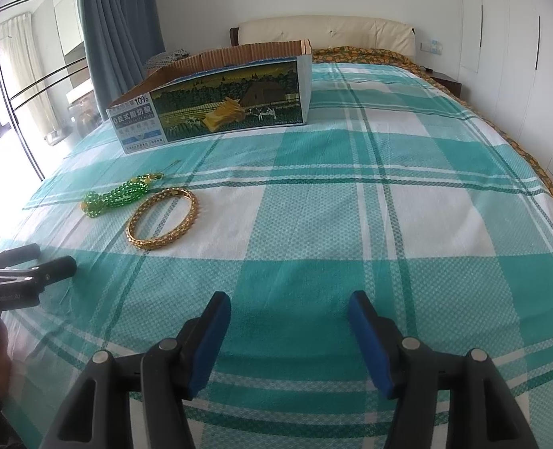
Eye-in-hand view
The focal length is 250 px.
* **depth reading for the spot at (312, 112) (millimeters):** 303
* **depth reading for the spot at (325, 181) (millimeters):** 195
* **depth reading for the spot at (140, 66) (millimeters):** 1472
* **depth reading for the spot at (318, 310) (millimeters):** 121
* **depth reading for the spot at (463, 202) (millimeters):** 157
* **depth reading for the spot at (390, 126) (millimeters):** 257
